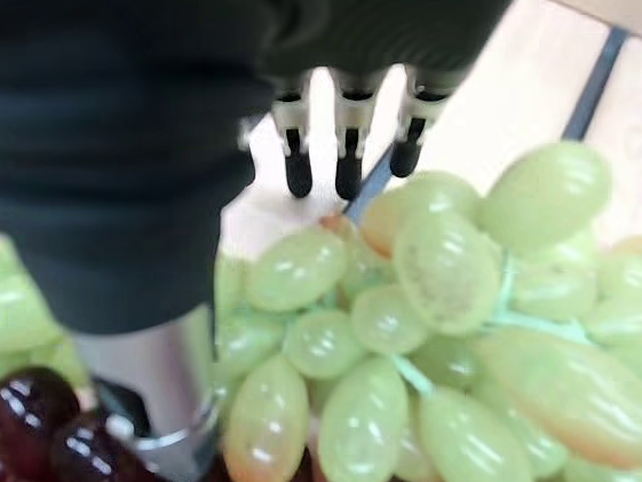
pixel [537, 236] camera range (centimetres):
8
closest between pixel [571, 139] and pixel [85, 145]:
pixel [85, 145]
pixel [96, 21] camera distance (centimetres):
4
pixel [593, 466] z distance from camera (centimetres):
9
